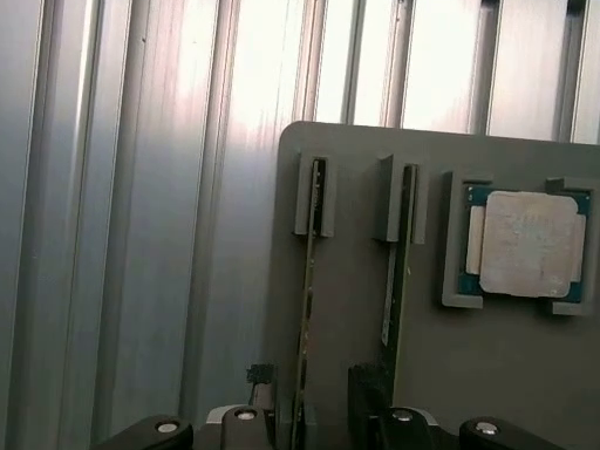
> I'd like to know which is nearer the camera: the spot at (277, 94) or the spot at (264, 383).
spot at (264, 383)
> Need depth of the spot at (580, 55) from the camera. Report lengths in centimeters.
21.7
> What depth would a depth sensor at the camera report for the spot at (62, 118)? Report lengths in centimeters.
20.5
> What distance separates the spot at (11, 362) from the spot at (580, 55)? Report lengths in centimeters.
29.8
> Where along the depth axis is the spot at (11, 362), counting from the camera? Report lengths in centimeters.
20.4
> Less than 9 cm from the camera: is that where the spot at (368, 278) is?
Nope.
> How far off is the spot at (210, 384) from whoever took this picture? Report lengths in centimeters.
20.8
